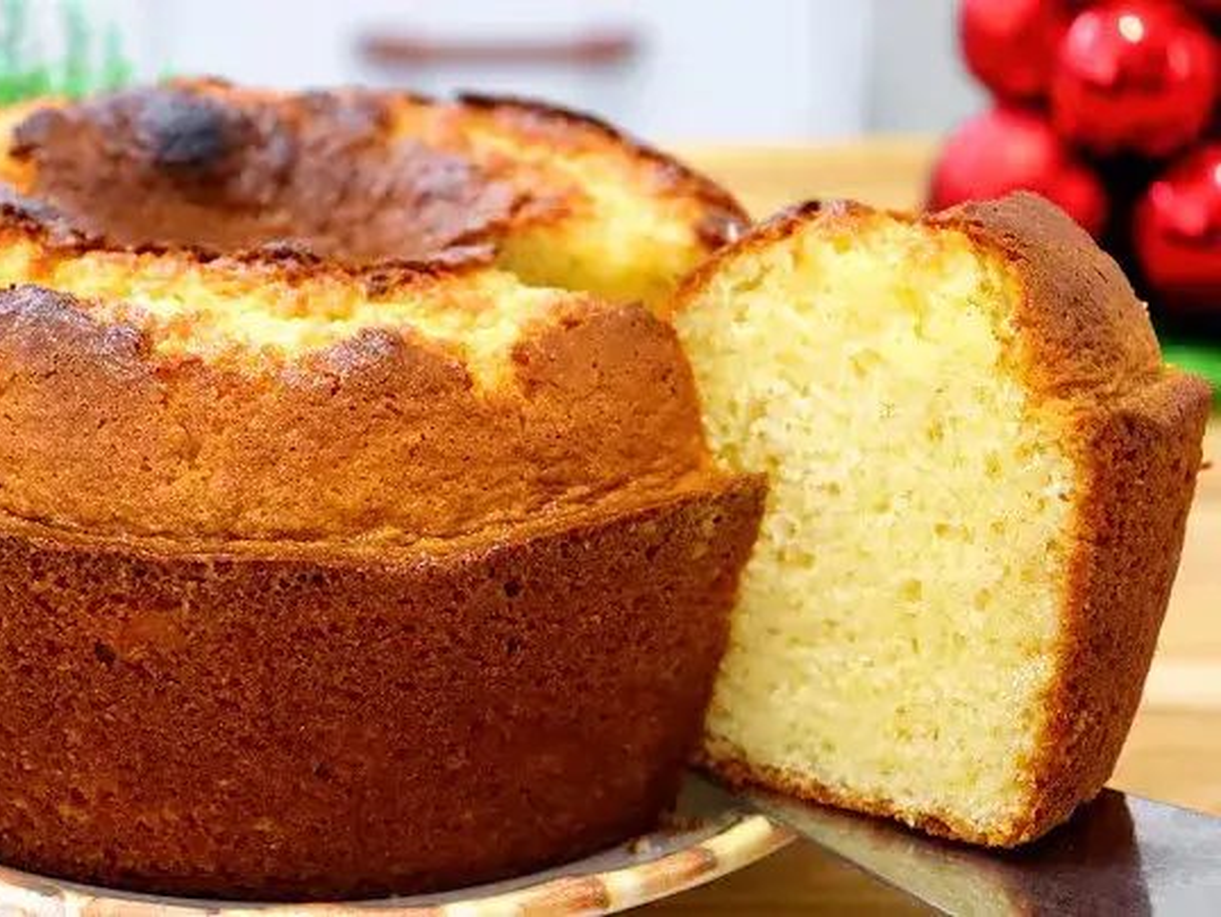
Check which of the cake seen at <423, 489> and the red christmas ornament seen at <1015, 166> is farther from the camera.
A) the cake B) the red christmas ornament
B
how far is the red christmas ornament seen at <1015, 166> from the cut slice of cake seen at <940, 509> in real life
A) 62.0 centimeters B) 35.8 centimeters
B
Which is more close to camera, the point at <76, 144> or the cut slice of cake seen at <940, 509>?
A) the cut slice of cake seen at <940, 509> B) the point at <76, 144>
A
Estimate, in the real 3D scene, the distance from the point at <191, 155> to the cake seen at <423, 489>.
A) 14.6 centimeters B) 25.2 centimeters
A
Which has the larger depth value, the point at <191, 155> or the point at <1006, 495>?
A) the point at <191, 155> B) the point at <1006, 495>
A
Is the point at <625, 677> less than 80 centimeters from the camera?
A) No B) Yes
B
